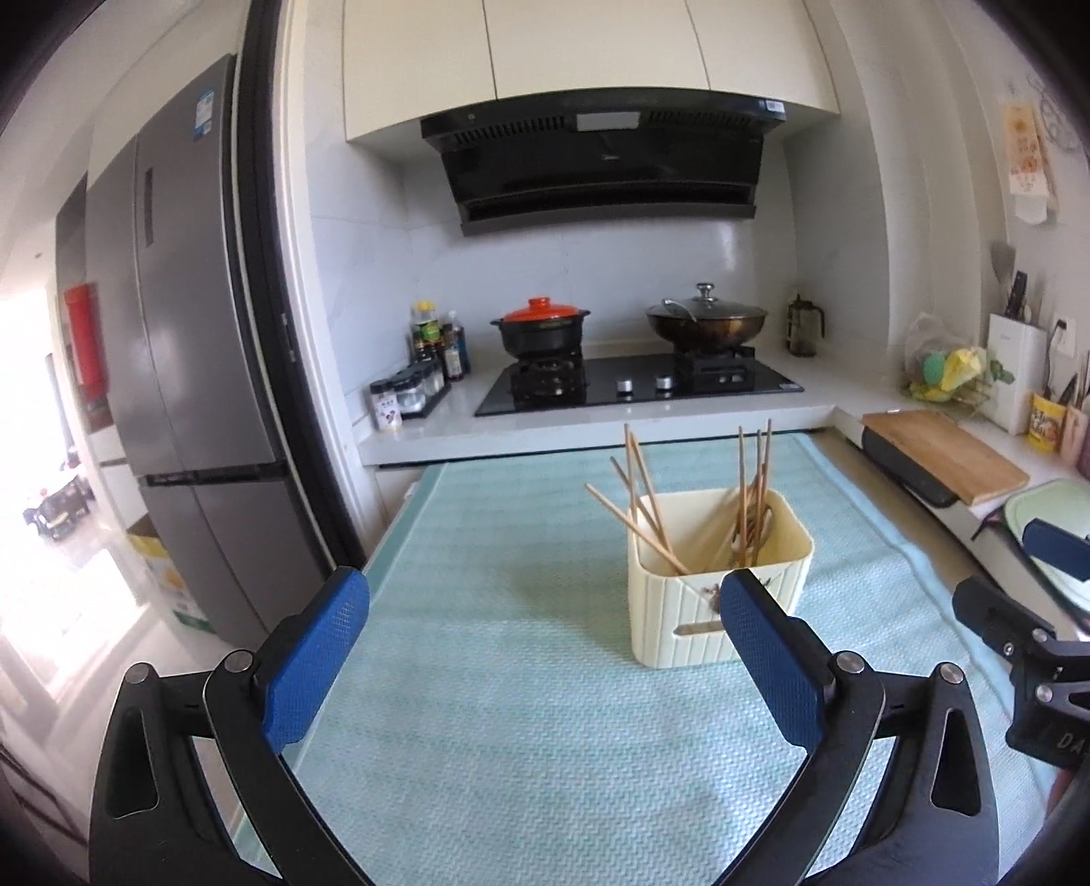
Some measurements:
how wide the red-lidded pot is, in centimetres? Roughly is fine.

20 centimetres, roughly.

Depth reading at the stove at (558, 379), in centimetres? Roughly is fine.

I'd say 102 centimetres.

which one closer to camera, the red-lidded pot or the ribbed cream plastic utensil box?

The ribbed cream plastic utensil box is nearer.

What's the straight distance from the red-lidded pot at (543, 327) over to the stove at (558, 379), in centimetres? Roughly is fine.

Looks like 13 centimetres.

